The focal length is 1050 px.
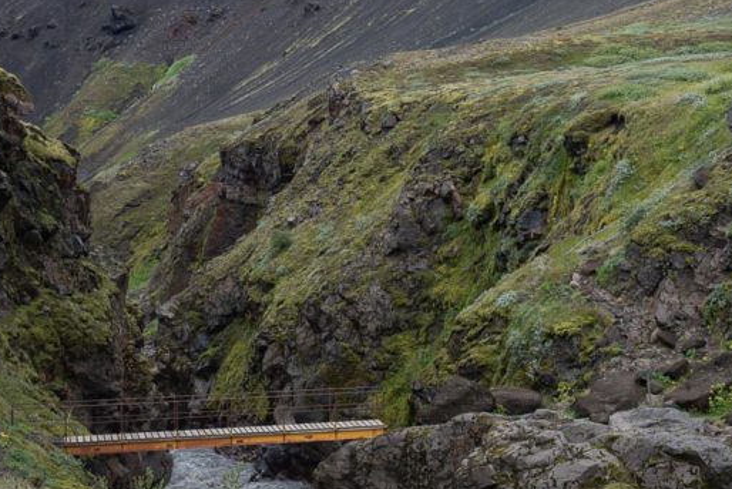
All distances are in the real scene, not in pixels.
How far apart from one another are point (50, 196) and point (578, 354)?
19522mm

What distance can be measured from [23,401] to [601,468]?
14876 millimetres

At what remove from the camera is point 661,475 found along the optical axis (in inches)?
648

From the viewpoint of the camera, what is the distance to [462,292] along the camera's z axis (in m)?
33.8

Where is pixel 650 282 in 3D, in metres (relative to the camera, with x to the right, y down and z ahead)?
(6.32, 0.86, 22.79)

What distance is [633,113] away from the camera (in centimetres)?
3088

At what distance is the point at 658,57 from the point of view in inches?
1774

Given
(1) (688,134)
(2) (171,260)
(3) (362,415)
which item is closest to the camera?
(1) (688,134)

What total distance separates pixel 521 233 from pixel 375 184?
12.6 m

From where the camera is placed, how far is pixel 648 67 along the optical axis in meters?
39.1

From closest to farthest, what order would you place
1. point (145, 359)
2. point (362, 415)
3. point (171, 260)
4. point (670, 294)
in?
1. point (670, 294)
2. point (362, 415)
3. point (145, 359)
4. point (171, 260)

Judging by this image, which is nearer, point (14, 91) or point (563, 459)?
point (563, 459)

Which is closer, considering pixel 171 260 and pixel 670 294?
pixel 670 294

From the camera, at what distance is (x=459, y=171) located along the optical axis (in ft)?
126

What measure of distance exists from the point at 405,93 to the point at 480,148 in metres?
12.2

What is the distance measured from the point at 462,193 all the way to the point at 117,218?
44.2 metres

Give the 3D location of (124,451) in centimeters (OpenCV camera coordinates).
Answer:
(-580, 502, 2656)

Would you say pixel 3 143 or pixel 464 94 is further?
pixel 464 94

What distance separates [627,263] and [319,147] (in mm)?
28992

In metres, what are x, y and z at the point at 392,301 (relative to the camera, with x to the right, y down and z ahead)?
(0.93, 1.93, 35.75)

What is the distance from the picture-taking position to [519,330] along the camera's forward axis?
2461 centimetres

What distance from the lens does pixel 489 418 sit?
19.4m

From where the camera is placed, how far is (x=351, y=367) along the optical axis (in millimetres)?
35459
